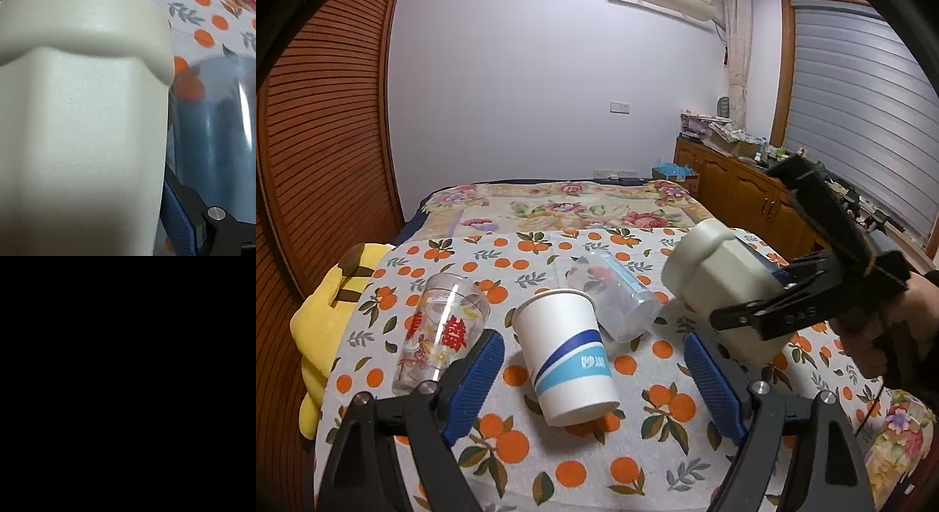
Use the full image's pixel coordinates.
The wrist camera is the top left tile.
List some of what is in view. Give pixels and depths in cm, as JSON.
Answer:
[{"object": "large cream cup", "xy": [73, 151], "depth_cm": 7.2}, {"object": "blue translucent cup", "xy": [225, 143], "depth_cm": 11.8}]

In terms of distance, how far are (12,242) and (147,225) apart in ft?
0.147

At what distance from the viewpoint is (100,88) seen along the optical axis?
0.077 m

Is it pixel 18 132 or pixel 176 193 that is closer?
pixel 18 132

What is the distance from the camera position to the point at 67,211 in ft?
0.231

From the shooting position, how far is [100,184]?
74 millimetres

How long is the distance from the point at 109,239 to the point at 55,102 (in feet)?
0.150

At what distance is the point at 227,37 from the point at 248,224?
0.608 feet

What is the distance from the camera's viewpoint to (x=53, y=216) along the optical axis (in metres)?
0.069

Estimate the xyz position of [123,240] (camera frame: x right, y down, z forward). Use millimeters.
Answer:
(0, 36, 76)

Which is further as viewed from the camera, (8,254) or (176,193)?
(176,193)

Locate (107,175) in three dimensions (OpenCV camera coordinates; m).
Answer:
(-0.006, 0.014, 0.074)

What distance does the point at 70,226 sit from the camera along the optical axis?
2.77 inches

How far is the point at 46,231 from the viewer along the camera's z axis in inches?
2.69

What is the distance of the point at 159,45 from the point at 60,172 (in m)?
0.056

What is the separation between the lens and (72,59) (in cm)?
7.5

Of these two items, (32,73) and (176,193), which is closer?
(32,73)

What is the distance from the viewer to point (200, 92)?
13.0 centimetres
